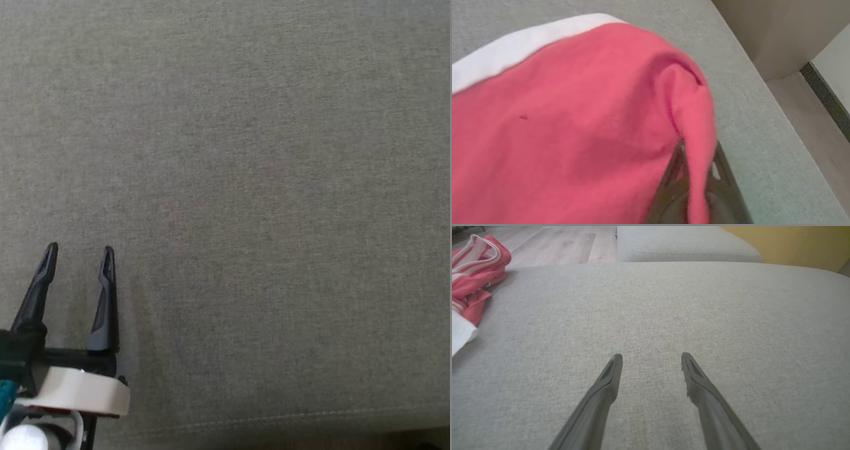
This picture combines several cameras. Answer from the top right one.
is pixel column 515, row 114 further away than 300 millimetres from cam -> nope
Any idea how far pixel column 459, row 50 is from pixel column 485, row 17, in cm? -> Just about 2.9 centimetres.
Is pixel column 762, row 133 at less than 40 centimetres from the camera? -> yep
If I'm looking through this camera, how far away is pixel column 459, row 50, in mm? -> That's 177 millimetres.
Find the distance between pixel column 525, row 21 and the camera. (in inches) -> About 7.7 inches.
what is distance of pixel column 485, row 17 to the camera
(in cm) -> Pixel column 485, row 17 sits about 19.2 centimetres away.
